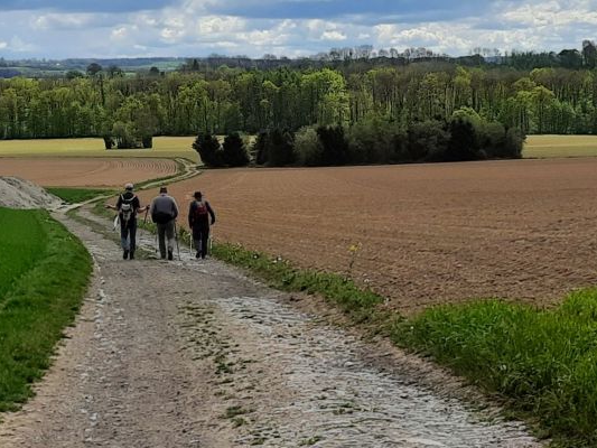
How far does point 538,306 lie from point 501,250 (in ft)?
33.5

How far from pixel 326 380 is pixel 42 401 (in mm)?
2829

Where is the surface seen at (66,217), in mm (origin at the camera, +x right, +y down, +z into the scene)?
(-10622, -279, 50283)

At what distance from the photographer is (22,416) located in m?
10.0

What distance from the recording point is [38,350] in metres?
13.2

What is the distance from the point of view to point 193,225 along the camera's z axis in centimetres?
2662

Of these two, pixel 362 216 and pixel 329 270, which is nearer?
pixel 329 270

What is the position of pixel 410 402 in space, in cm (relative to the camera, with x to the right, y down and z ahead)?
(100, 161, 1012)

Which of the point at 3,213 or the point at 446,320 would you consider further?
the point at 3,213

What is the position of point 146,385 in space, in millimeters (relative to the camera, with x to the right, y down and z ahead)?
(-1556, 1645, 11233)

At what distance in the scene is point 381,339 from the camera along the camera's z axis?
1360cm

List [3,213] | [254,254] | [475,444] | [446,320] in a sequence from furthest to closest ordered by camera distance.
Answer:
1. [3,213]
2. [254,254]
3. [446,320]
4. [475,444]

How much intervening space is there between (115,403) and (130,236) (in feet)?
56.1

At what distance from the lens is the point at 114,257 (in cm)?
2824

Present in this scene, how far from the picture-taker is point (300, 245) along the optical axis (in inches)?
1136

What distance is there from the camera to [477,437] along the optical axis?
877cm

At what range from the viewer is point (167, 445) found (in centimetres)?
884

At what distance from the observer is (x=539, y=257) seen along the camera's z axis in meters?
22.3

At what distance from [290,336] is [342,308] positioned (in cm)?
222

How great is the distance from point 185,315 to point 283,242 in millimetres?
13765

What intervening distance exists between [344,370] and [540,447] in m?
3.68

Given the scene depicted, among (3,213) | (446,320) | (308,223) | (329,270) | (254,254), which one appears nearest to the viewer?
(446,320)

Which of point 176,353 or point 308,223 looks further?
point 308,223
